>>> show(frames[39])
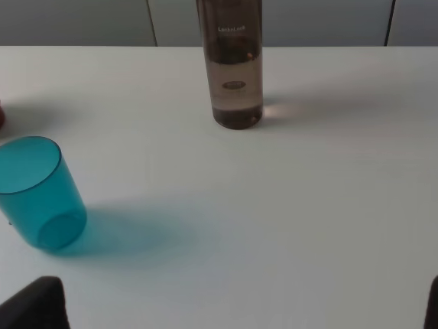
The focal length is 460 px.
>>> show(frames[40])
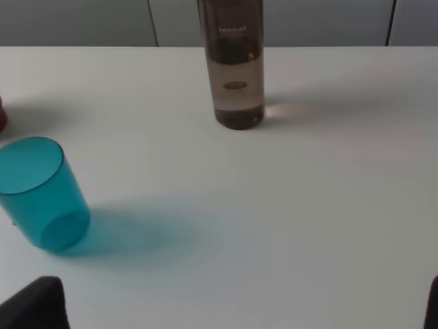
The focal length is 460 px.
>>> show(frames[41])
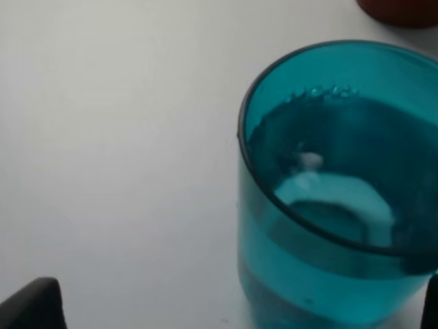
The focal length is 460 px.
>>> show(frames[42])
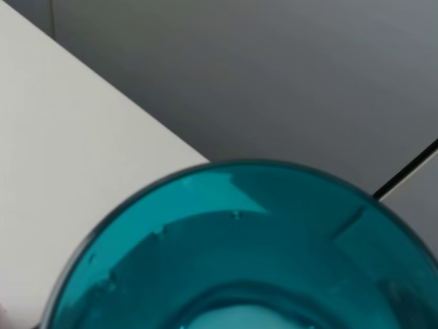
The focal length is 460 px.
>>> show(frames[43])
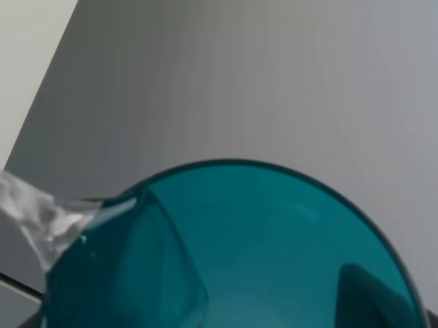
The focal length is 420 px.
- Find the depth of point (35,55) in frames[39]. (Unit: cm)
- Point (35,55) in frames[39] sits 68.6 cm from the camera.
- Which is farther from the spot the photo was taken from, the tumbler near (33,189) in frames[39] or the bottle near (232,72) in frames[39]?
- As for the tumbler near (33,189) in frames[39] and the bottle near (232,72) in frames[39], the farther away is the bottle.
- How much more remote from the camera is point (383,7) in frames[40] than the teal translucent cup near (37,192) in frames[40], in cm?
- Measured from the camera, point (383,7) in frames[40] sits behind the teal translucent cup near (37,192) in frames[40] by 40.8 cm.
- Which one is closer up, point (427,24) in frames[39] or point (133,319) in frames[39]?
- Of point (427,24) in frames[39] and point (133,319) in frames[39], the one in front from the camera's view is point (133,319) in frames[39].
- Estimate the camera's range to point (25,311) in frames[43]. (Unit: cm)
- The photo places point (25,311) in frames[43] at a depth of 38.5 cm.
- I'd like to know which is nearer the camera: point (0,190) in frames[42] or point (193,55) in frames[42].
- Of point (0,190) in frames[42] and point (193,55) in frames[42], the camera is closer to point (0,190) in frames[42].
